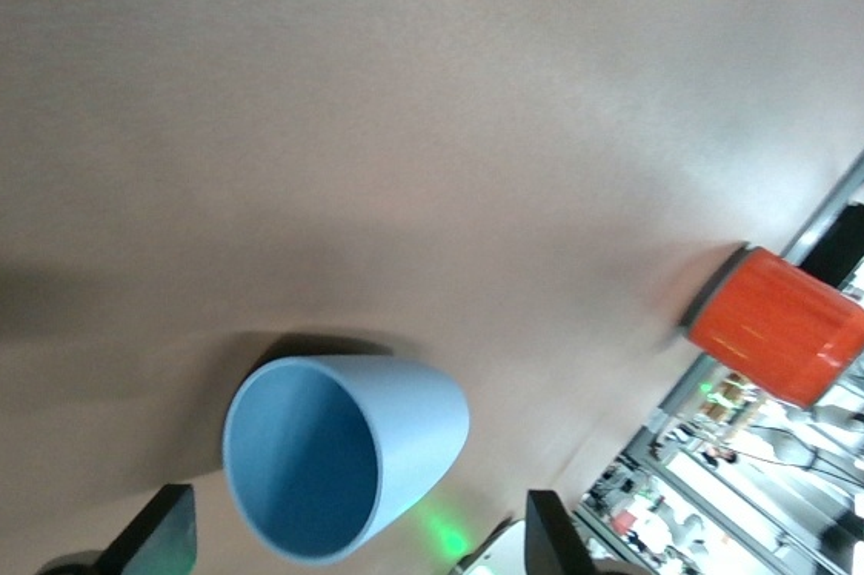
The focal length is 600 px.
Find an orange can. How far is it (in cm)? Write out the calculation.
Position in the image: (783, 328)
Opposite edges: (744, 376), (809, 275)
Apparent size = sqrt((809 - 744)**2 + (376 - 275)**2) = 120 px
Real size ~ 15.0 cm
Distance from the camera = focal length * real size / apparent size = 600 * 15.0 / 120 = 75.0 cm
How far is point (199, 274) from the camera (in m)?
0.185
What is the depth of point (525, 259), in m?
0.352
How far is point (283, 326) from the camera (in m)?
0.230
